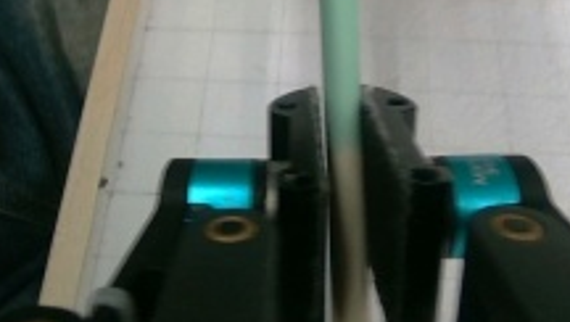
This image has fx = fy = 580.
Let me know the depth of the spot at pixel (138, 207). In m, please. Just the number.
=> 0.170
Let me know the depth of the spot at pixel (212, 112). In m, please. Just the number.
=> 0.181
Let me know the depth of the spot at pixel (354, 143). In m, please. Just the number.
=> 0.096
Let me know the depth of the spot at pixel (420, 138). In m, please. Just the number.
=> 0.177
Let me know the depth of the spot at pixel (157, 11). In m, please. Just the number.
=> 0.197
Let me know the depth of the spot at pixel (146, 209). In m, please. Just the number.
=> 0.170
